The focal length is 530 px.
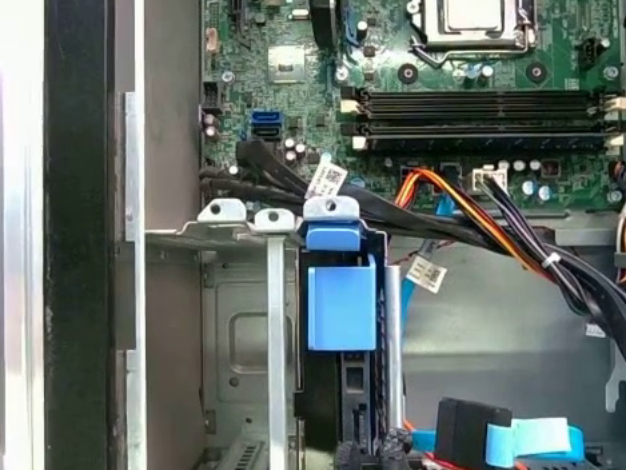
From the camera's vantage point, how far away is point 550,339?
0.311m

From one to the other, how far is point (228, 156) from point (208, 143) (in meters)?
0.014

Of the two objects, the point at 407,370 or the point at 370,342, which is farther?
the point at 407,370

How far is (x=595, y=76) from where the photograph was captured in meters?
0.303

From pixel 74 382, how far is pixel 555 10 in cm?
31.5

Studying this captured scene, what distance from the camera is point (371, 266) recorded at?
165mm

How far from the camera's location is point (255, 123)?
0.306 meters

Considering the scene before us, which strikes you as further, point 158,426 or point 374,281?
point 158,426

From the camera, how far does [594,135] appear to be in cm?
27.7

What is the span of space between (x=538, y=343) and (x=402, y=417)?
0.175 metres

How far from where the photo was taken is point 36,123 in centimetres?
34.0

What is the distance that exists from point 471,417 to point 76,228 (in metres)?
0.116

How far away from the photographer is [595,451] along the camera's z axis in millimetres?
303

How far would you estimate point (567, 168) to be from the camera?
30.1 centimetres

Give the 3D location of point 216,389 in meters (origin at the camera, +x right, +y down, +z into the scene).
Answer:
(-0.057, 0.093, 0.316)

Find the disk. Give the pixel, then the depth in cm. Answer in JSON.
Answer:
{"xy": [341, 393], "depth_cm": 16.6}

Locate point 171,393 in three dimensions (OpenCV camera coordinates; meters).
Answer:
(-0.065, 0.073, 0.244)

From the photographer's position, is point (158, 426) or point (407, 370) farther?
point (407, 370)
